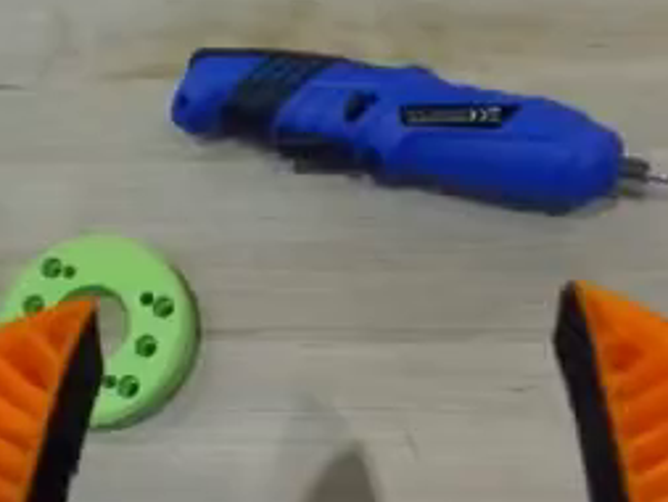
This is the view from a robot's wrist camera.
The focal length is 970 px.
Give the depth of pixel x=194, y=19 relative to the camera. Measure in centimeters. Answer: 50
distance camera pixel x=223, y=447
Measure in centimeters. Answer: 42
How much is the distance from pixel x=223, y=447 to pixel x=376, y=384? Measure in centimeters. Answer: 7
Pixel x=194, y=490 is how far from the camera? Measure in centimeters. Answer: 42
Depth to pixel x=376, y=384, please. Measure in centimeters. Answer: 43
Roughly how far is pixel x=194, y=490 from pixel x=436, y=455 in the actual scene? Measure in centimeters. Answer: 11
